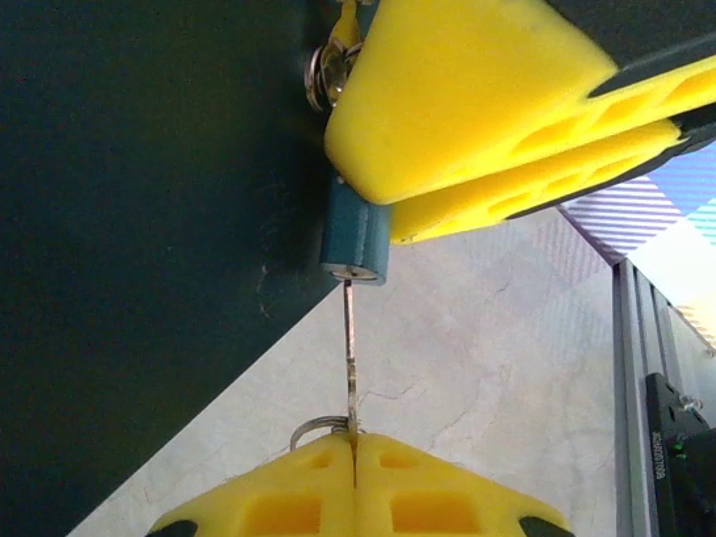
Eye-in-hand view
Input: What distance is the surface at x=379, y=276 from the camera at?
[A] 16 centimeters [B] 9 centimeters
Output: [B]
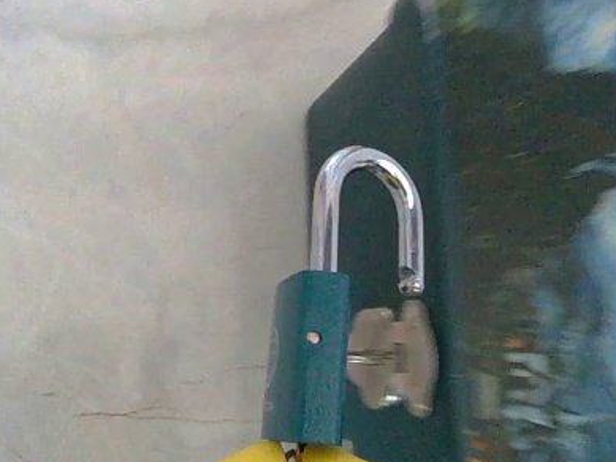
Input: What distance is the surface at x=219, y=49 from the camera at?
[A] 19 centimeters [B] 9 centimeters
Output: [A]
